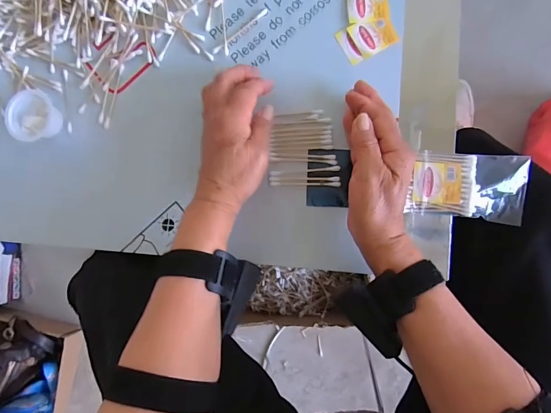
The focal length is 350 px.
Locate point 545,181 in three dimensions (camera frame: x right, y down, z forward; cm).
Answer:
(26.9, -2.5, 33.8)

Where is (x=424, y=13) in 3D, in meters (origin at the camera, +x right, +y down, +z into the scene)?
(0.154, -0.199, 0.352)

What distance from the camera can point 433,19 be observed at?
1.150ft

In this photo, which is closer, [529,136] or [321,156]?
[321,156]

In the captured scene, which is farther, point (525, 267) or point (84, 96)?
point (84, 96)

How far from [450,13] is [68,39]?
1.363ft

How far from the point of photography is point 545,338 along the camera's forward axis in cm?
30.2

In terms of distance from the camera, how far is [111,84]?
397mm

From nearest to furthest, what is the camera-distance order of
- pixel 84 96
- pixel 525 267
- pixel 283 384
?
pixel 525 267
pixel 84 96
pixel 283 384

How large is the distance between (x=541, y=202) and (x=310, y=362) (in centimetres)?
62.5

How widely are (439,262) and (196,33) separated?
13.82 inches

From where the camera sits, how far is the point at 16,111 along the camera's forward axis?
38.3cm

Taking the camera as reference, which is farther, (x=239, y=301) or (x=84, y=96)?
(x=84, y=96)

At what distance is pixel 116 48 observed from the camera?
39.6 cm

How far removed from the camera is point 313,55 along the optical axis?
1.216ft

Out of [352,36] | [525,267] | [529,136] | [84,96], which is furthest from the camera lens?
[529,136]

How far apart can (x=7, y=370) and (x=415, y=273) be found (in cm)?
89.8

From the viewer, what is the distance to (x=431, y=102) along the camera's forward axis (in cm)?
35.0

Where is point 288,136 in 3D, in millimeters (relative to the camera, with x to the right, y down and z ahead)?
(14, -73, 366)

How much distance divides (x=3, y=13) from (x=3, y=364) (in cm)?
71.5

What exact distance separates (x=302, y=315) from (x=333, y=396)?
0.230 meters

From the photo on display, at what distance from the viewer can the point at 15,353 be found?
0.795 metres

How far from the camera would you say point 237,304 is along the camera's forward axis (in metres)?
0.332
